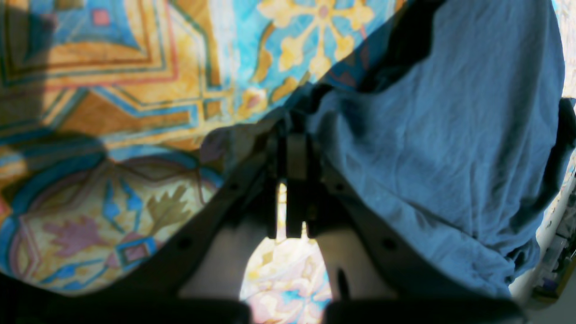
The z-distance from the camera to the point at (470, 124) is 0.182 metres.
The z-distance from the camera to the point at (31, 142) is 0.073 metres.
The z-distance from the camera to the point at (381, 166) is 0.143 metres.
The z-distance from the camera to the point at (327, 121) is 0.109 metres.
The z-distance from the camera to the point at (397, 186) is 0.161 metres.
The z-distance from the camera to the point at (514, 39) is 0.181 metres.
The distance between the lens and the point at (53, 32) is 0.068 metres.
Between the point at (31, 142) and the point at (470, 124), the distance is 0.241 metres.
